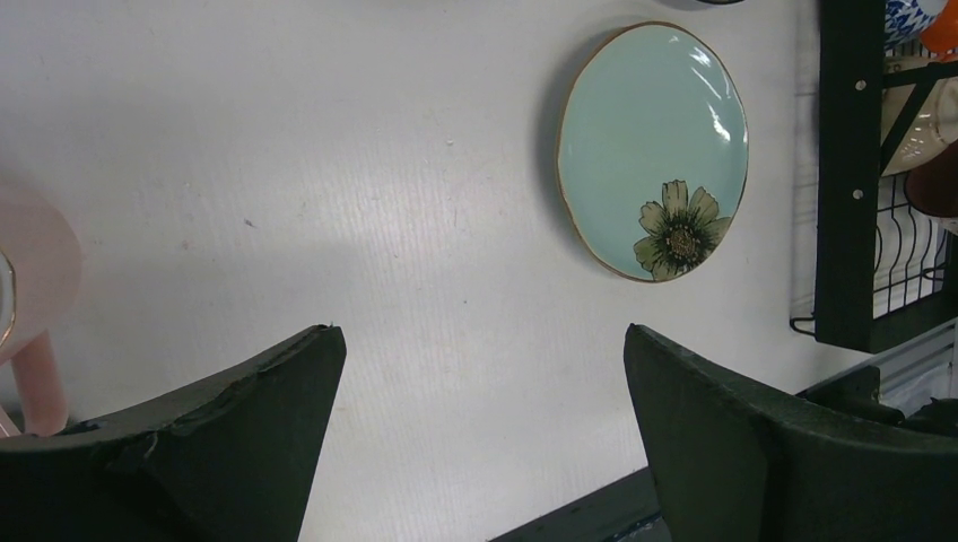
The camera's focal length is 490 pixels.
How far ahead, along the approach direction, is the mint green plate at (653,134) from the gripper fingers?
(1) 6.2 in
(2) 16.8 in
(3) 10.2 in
(3)
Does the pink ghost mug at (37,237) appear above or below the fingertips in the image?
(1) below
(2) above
(2)
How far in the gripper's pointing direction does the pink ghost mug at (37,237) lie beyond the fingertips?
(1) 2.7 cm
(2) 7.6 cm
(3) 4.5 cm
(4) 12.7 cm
(3)
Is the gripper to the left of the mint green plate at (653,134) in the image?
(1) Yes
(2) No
(1)
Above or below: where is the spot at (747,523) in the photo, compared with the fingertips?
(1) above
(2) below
(2)
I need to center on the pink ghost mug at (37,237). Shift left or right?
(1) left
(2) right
(1)
